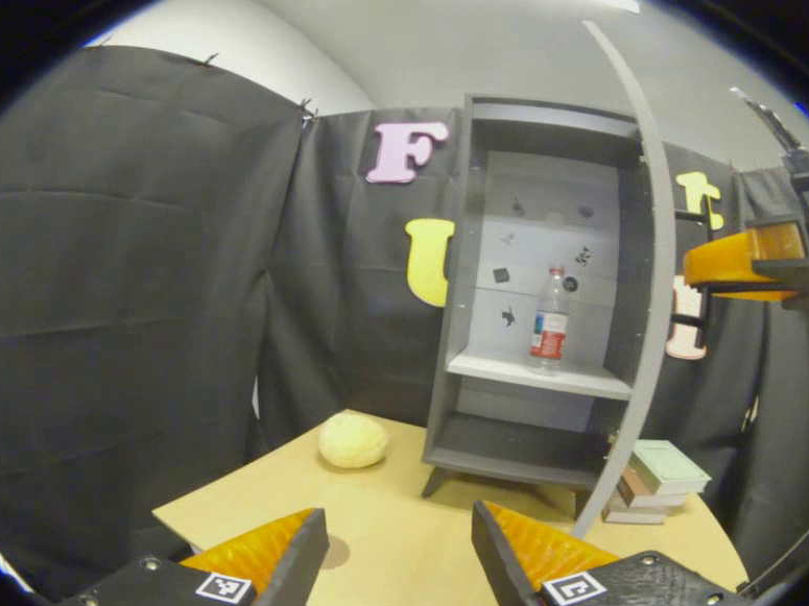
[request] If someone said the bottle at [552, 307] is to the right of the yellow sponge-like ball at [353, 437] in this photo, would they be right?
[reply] yes
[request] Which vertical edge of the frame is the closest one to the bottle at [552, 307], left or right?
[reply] right
